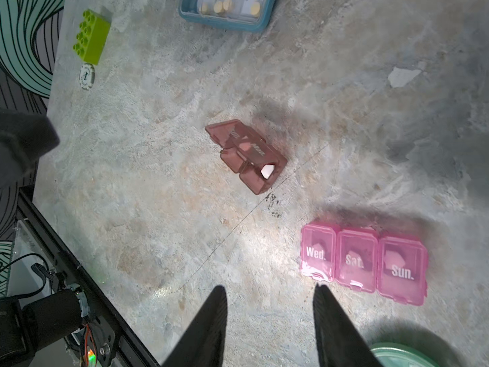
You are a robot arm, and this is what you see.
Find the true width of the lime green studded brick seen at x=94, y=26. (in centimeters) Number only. 4.1
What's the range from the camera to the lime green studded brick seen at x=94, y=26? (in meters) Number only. 0.326
